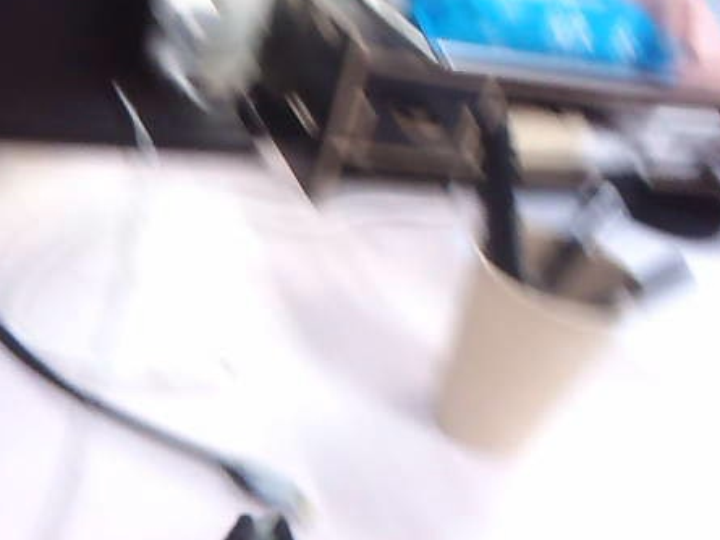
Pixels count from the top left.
[request] Would you say the paper cup at pixel (x=518, y=358) sits under 700 millimetres away from the camera? Yes or no?
[reply] Yes.
[request] How much distance separates the camera from the marker at pixel (x=504, y=186)? In millimetres, please. Just the number.
[reply] 310
[request] the camera and the spot at pixel (x=542, y=374) more than 150 millimetres apart? Yes or no?
[reply] Yes.
[request] How distant is the paper cup at pixel (x=518, y=358) from the marker at pixel (x=504, y=186)? In millimetres, please. Just the number.
[reply] 72
[request] How far is the spot at pixel (x=659, y=39) from me, looking through this camera? In millimetres, please. Just the number.
[reply] 545
